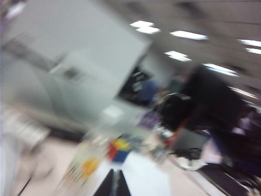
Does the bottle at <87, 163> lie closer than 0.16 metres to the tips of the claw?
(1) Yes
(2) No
(2)

